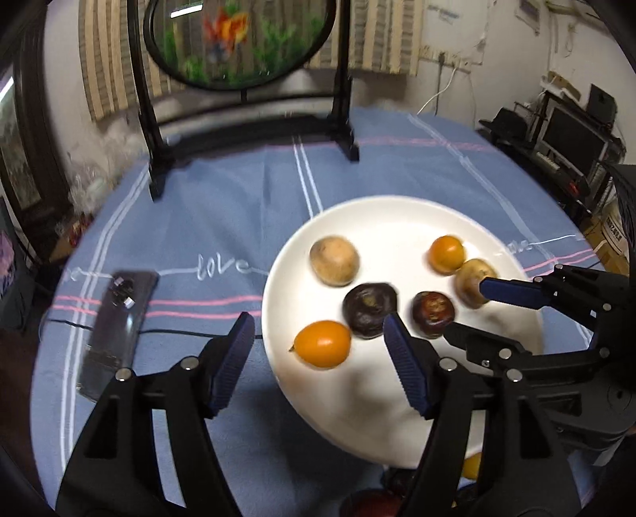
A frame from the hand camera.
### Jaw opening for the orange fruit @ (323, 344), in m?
It measures about 0.04 meters.

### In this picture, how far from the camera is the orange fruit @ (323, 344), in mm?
Around 151 millimeters.

